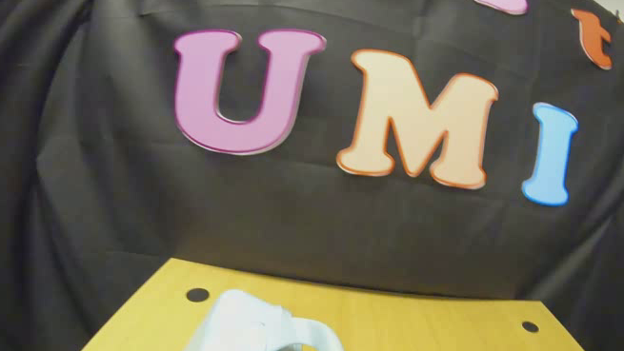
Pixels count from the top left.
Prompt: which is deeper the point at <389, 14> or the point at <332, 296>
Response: point at <332, 296>

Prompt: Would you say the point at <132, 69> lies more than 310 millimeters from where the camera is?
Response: Yes.

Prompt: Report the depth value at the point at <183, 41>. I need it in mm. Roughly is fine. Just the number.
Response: 447

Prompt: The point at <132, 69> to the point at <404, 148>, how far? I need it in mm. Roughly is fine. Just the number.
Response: 515

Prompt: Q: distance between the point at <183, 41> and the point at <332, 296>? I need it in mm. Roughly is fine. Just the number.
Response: 606

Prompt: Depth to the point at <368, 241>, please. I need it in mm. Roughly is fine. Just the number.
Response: 536

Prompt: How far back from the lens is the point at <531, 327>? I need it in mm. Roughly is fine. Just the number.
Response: 467

